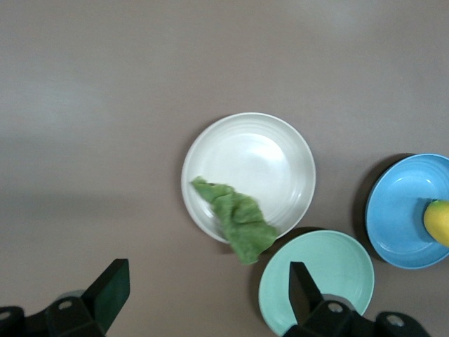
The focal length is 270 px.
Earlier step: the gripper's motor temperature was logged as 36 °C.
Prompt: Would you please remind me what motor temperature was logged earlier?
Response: 36 °C

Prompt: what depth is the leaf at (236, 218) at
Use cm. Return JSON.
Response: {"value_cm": 41.0}

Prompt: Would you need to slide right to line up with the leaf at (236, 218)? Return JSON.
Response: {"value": true}

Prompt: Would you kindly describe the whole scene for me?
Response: Three round dishes sit on a plain greyish-brown surface: one white, one pale green and one blue. A green leafy item lies across the edge of the white dish, and a yellow object rests in the blue one. Two black gripper fingers reach in from the bottom of the view.

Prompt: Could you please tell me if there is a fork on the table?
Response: No, there is no fork in view.

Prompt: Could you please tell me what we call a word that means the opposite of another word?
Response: An antonym

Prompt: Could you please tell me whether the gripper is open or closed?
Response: The gripper is open, with its two black fingers spread well apart.

